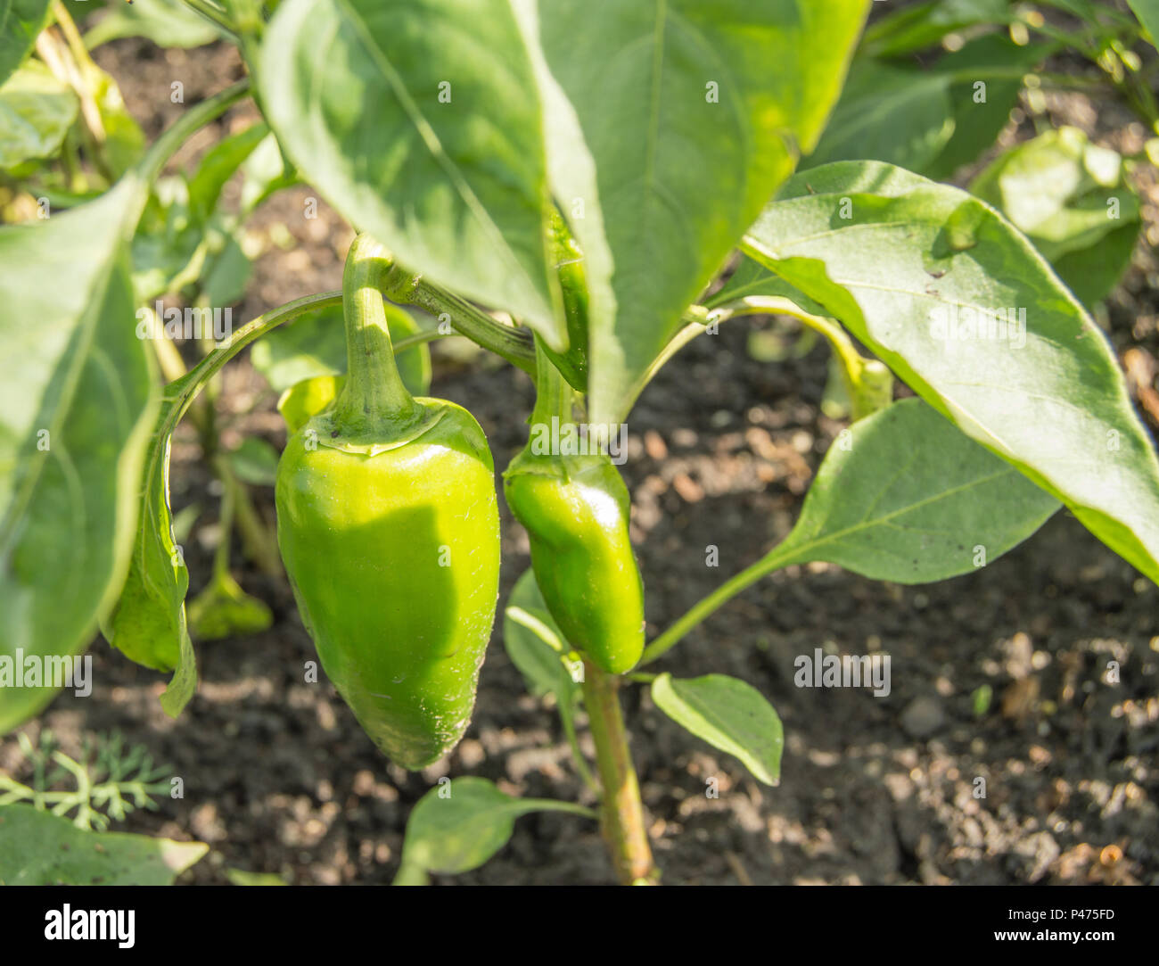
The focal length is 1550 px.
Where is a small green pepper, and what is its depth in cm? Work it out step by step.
Position in the image: (392, 541)
Endpoints: (359, 235), (420, 764)
Apparent span = sqrt((420 - 359)^2 + (764 - 235)^2) = 533 px
Actual span ≈ 10.5 cm
Distance = focal length * actual span / apparent span = 1550 * 10.5 / 533 = 30.5 cm
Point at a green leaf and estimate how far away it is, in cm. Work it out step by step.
Position in the image: (157, 574)
Endpoints: (170, 383), (170, 714)
Apparent span = 714 - 383 = 331 px
Actual span ≈ 6.7 cm
Distance = focal length * actual span / apparent span = 1550 * 6.7 / 331 = 31.4 cm
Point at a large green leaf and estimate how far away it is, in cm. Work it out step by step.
Position in the image: (912, 501)
Endpoints: (801, 510), (1049, 494)
Apparent span = sqrt((1049 - 801)^2 + (510 - 494)^2) = 249 px
Actual span ≈ 6.0 cm
Distance = focal length * actual span / apparent span = 1550 * 6.0 / 249 = 37.3 cm
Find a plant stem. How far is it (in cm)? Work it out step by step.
Position in the image: (618, 781)
Endpoints: (595, 665), (637, 884)
Apparent span = sqrt((637 - 595)^2 + (884 - 665)^2) = 223 px
Actual span ≈ 5.6 cm
Distance = focal length * actual span / apparent span = 1550 * 5.6 / 223 = 38.9 cm
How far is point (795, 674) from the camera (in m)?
0.488
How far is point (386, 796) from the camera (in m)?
0.480
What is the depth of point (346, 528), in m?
0.301
